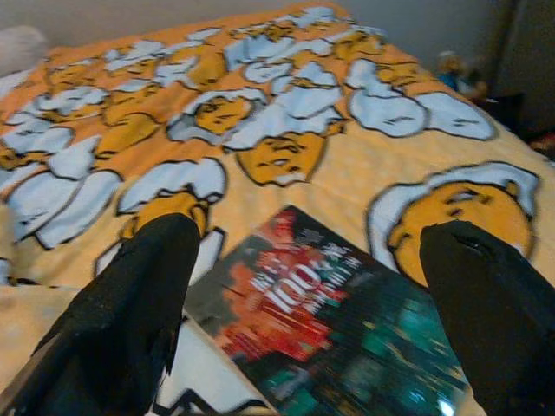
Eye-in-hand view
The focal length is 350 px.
1. Is point (198, 373) further away from the camera than point (414, 68)?
(A) No
(B) Yes
A
2. Measure point (204, 251) to point (414, 68), straight line.
(A) 179 centimetres
(B) 52 centimetres
(C) 334 centimetres
(D) 96 centimetres
B
3. Okay, how far behind point (115, 198) does point (61, 135) sit?
(A) 10 centimetres
(B) 18 centimetres
(C) 30 centimetres
B
4. Find the distance between point (13, 41) and the camera.
(A) 274 centimetres
(B) 62 centimetres
(C) 101 centimetres
(D) 167 centimetres
C
5. Which one is deeper in the image, point (524, 399) or point (204, 251)?
(A) point (204, 251)
(B) point (524, 399)
A
